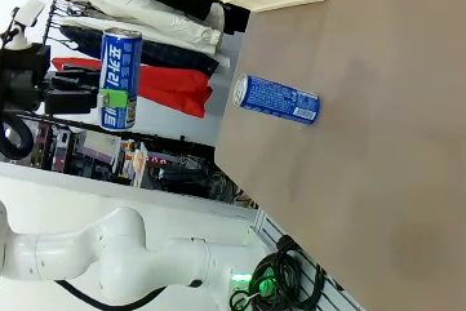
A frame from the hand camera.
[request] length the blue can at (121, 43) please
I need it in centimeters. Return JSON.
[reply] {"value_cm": 12.6}
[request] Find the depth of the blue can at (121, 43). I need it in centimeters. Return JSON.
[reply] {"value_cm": 53.6}
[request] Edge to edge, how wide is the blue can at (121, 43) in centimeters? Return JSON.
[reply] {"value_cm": 4.7}
